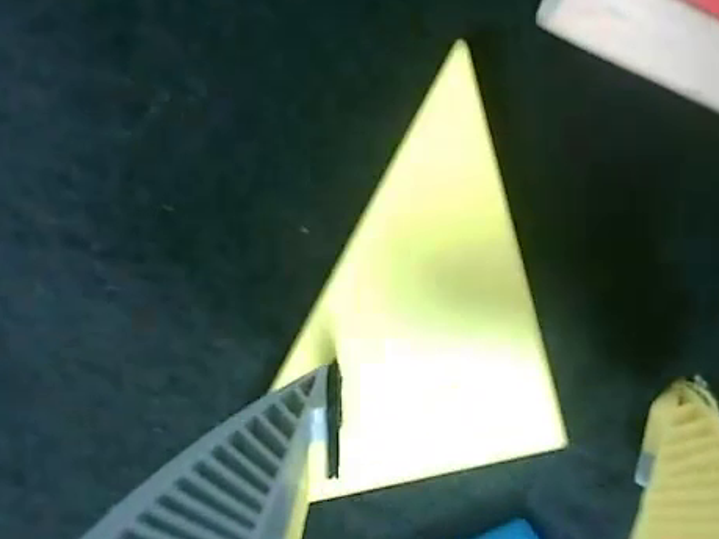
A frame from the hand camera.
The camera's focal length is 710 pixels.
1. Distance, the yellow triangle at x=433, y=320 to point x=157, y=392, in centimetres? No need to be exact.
Measured in 3D, the distance from the yellow triangle at x=433, y=320 to point x=157, y=392 is 5 cm.
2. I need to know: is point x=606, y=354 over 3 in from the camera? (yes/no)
yes
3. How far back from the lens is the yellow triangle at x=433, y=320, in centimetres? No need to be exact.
From where the picture was taken, the yellow triangle at x=433, y=320 is about 11 cm away.
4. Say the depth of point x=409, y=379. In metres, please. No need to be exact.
Point x=409, y=379 appears at a camera distance of 0.12 m.
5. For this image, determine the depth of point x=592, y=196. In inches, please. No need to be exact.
Relative to the camera, point x=592, y=196 sits at a depth of 4 in.
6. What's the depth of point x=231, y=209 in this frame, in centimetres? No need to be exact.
Measured from the camera, point x=231, y=209 is 11 cm away.
